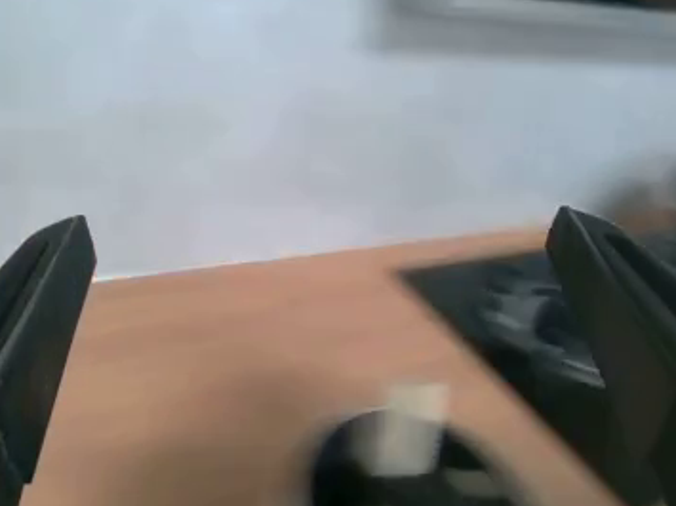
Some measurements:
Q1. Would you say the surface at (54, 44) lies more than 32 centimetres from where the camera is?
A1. Yes.

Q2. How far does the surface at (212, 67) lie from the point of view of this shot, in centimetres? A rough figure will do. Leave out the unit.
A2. 70

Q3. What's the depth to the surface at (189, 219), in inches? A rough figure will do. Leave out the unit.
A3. 32

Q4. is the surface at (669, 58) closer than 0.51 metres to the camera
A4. No.

